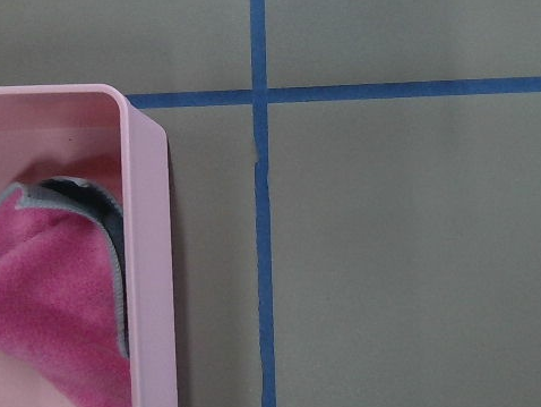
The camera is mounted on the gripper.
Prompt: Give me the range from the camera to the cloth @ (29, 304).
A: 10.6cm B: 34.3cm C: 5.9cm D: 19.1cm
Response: B

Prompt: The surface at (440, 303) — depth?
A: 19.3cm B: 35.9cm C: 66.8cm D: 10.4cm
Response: B

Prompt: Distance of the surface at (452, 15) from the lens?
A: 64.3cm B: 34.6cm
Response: B

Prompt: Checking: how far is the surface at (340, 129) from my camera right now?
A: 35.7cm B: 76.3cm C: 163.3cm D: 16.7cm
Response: A

